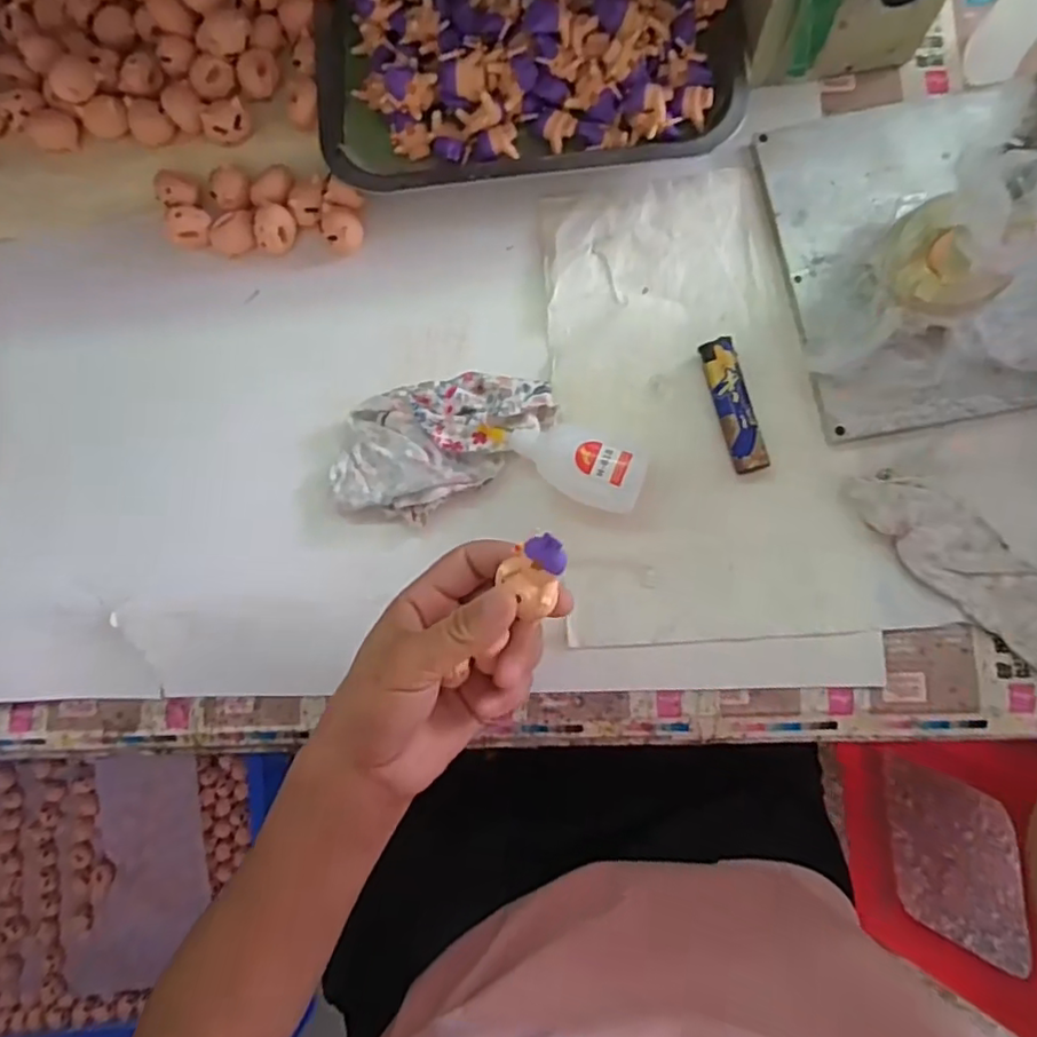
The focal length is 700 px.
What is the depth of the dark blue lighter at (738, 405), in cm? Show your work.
Endpoints: (712, 340), (754, 472)
True size ≈ 8.1 cm
Apparent size = √((754 − 712)² + (472 − 340)²) = 139 px
Depth = focal length × true size ÷ apparent size = 700 × 8.1 ÷ 139 = 40.8 cm
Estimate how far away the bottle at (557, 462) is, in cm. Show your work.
Endpoints: (486, 428), (640, 494)
True size ≈ 9.7 cm
Apparent size = √((640 − 486)² + (494 − 428)²) = 168 px
Depth = focal length × true size ÷ apparent size = 700 × 9.7 ÷ 168 = 40.4 cm
